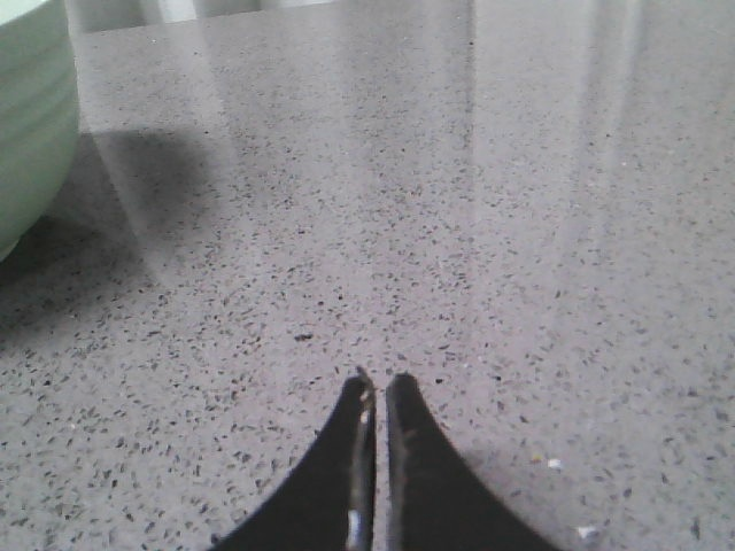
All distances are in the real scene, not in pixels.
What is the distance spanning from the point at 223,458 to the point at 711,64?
14.45 inches

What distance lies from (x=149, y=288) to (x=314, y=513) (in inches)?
6.88

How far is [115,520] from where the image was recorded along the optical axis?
146 millimetres

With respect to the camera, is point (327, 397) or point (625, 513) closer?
point (625, 513)

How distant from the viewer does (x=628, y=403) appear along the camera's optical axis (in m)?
0.160

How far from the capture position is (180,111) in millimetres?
378

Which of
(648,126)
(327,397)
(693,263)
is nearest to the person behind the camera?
(327,397)

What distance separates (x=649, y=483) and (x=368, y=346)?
0.088 m

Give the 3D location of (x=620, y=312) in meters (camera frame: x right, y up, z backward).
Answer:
(0.083, -0.016, -0.188)

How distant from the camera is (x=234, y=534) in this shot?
66mm

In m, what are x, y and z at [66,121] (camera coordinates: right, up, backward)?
(-0.122, 0.057, -0.226)

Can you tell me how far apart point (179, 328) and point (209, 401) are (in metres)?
0.039

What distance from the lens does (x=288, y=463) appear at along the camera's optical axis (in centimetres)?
15.4

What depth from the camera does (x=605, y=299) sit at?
0.195 meters

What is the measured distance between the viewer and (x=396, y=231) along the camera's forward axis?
0.240 metres

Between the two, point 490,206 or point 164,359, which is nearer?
point 164,359

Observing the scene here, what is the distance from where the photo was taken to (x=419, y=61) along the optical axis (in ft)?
1.365

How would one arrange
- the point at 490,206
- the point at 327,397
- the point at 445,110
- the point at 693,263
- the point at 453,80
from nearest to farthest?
the point at 327,397, the point at 693,263, the point at 490,206, the point at 445,110, the point at 453,80

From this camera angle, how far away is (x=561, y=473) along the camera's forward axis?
0.145m

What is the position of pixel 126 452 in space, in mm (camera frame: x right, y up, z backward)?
(-70, -54, -162)

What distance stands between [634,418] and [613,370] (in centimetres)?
1.7

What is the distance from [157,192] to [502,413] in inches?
8.24

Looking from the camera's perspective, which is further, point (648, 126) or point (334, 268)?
point (648, 126)
